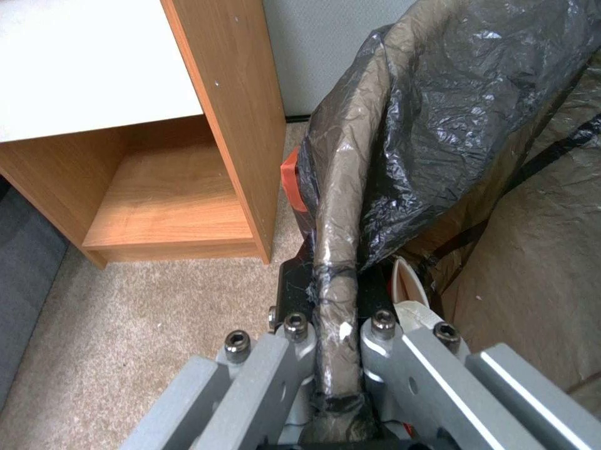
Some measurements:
**What's the depth to the surface at x=329, y=59?**
It's about 26.1 inches away.

**How far into the scene is the surface at x=99, y=305, counting from the camera?**
Estimated at 24.7 inches.

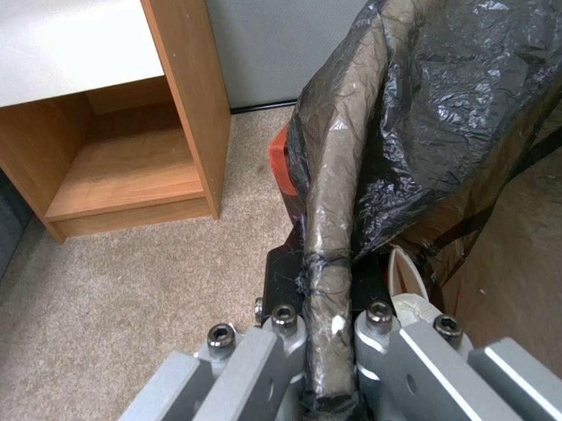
**What's the depth to the surface at x=120, y=161?**
It's about 32.1 inches away.

**How far into the scene is the surface at x=112, y=109, counting from the camera?**
Estimated at 37.1 inches.

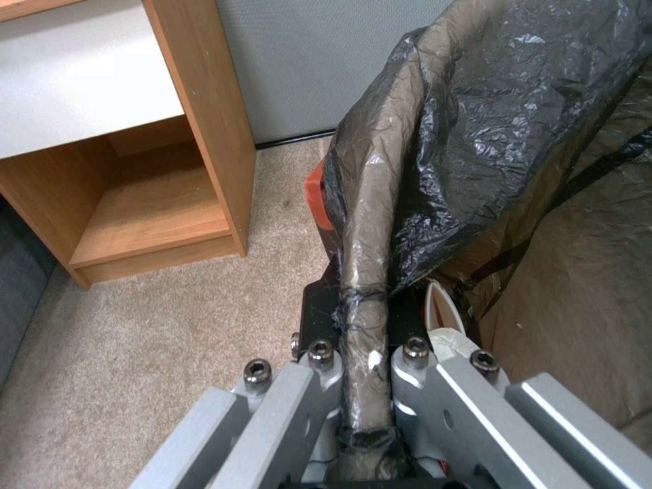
**What's the depth to the surface at x=176, y=127?**
It's about 35.3 inches away.

**How far into the scene is the surface at x=23, y=441, counting from the camera?**
Estimated at 23.5 inches.

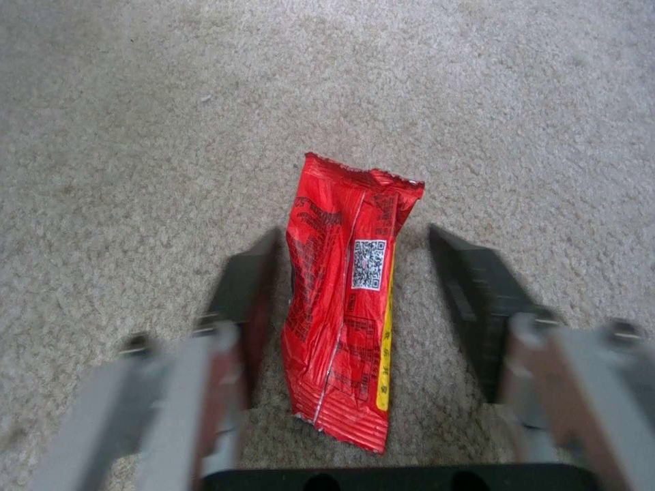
**What's the depth to the surface at x=537, y=278?**
It's about 5.2 inches away.

**How far into the scene is the surface at x=100, y=355, counting from the camera?**
Estimated at 4.3 inches.

